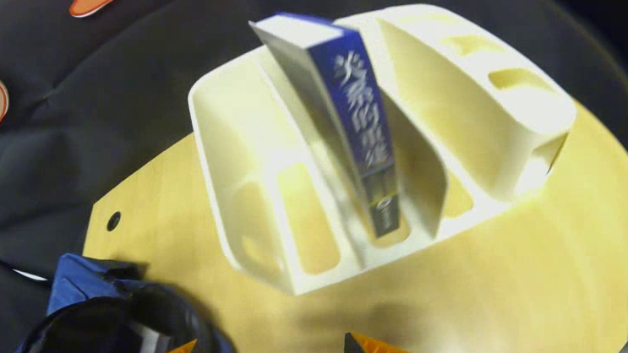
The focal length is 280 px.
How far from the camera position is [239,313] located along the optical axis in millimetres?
274

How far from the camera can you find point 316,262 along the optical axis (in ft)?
0.943

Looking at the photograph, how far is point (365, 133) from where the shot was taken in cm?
14.5

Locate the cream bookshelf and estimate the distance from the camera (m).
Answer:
[269,198], 0.358 m

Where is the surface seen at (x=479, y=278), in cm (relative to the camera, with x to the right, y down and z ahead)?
(17.0, 9.9, 21.8)

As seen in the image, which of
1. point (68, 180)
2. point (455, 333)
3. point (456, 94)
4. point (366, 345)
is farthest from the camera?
point (68, 180)

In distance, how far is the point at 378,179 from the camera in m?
0.179

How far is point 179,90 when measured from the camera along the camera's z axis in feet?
1.480

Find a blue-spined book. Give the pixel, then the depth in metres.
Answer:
(352, 112), 0.131 metres

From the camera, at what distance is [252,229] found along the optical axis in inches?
9.97

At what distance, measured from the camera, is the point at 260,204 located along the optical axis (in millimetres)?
326

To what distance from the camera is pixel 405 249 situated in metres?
0.260

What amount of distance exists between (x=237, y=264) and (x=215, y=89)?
0.730ft

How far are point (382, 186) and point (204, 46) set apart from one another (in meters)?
0.403

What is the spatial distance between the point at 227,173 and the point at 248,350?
0.735 feet

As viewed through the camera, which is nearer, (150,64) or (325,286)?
(325,286)

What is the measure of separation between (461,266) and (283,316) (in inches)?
7.78

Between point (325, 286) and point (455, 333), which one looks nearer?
point (455, 333)

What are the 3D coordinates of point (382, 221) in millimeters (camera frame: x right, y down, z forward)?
(60, 42, 230)
